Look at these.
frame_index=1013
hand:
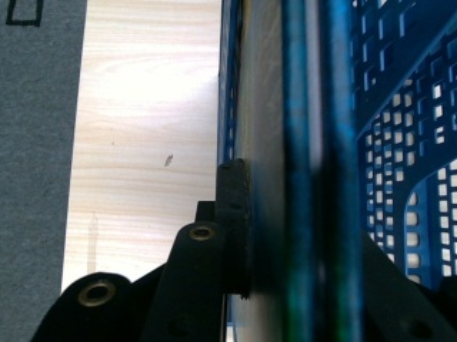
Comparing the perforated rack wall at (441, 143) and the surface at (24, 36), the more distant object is the surface at (24, 36).
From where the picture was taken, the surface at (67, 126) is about 96.4 centimetres away.
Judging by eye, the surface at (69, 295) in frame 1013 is 6.2 centimetres from the camera.
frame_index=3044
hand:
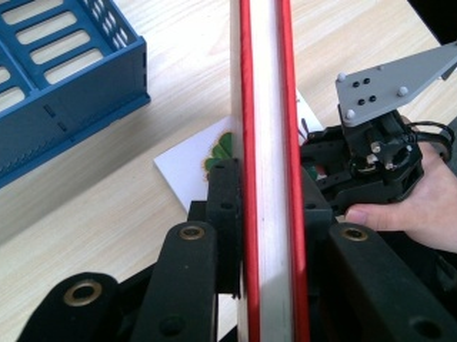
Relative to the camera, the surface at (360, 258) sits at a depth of 6.6 centimetres.
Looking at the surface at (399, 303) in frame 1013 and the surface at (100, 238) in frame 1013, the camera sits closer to the surface at (399, 303) in frame 1013.
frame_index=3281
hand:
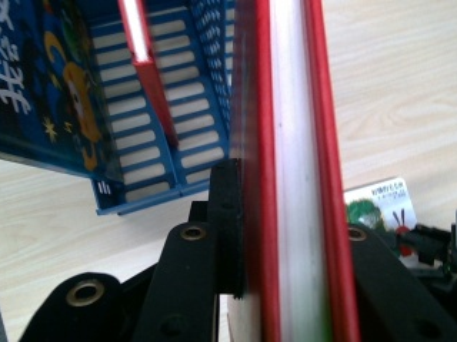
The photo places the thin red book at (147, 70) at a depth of 18.1 centimetres.
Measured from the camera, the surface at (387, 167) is 45.3 centimetres away.
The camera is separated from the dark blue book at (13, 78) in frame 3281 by 18.1 centimetres.
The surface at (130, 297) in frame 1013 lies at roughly 6.3 centimetres from the camera.
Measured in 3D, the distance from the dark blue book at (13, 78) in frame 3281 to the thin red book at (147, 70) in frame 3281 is 7.9 centimetres.
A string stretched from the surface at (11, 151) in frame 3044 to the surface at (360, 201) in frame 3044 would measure 27.5 centimetres.
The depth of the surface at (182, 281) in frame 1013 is 6.2 centimetres.
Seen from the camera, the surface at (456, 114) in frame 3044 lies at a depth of 40.8 centimetres.
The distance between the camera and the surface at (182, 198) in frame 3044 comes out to 29.7 centimetres.
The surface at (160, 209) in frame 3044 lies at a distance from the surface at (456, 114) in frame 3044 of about 40.0 centimetres.
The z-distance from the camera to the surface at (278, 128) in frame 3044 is 8.3 centimetres.
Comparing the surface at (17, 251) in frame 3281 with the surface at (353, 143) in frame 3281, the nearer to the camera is the surface at (17, 251) in frame 3281.
